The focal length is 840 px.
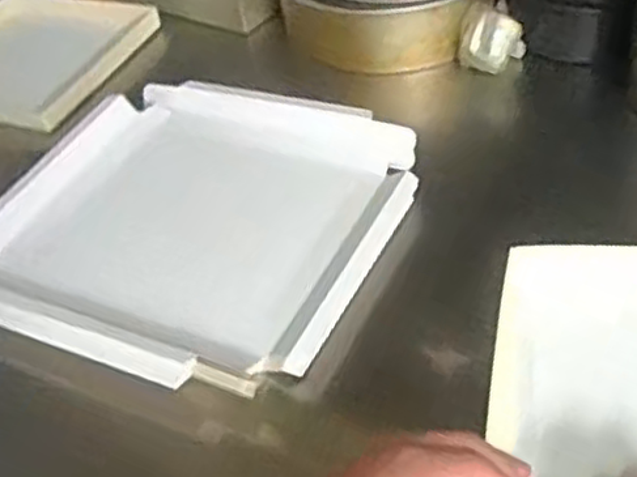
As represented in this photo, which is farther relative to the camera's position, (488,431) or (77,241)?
(77,241)

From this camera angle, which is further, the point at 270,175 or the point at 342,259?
the point at 270,175

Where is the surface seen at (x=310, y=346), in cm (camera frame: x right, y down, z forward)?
(-0.6, 7.9, 60.8)

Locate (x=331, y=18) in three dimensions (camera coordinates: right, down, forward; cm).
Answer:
(1.4, -22.7, 86.1)

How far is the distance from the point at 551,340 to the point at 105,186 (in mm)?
429

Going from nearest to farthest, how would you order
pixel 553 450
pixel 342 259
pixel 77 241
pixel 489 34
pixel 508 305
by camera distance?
pixel 553 450, pixel 508 305, pixel 342 259, pixel 77 241, pixel 489 34

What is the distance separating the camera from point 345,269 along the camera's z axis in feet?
2.130

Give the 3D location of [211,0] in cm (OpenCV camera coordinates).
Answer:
(-12.3, -27.4, 96.4)

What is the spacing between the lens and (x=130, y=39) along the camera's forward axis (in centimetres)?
96.0

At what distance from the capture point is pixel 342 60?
2.921 feet

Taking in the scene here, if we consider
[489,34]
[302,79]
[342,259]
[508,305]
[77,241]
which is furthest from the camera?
[302,79]

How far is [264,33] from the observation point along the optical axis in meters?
0.968

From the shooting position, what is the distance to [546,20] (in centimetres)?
86.1

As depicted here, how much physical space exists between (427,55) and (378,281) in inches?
11.83

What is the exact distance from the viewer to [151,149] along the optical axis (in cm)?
80.8

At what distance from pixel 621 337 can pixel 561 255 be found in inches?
2.96

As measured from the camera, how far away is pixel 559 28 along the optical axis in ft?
2.806

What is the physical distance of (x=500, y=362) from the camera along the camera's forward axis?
0.564 m

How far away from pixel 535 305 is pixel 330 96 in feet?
1.470

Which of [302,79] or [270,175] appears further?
[302,79]

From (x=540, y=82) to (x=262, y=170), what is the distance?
12.49 inches

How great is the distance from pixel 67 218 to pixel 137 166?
0.085 metres

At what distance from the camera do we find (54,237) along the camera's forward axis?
0.744 meters
